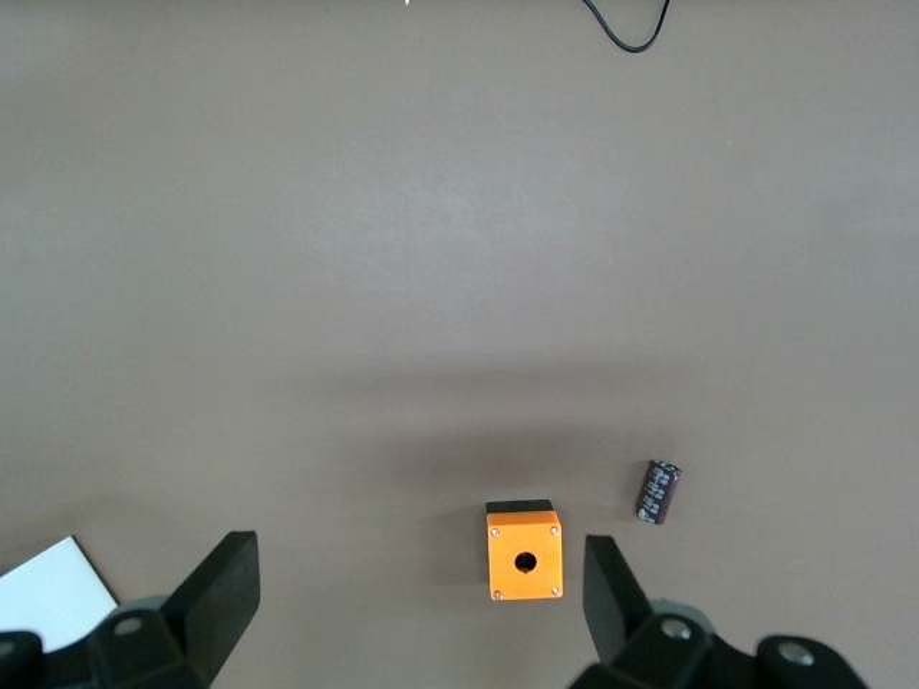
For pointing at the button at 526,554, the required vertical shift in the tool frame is down.
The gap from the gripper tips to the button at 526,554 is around 43.5 cm.
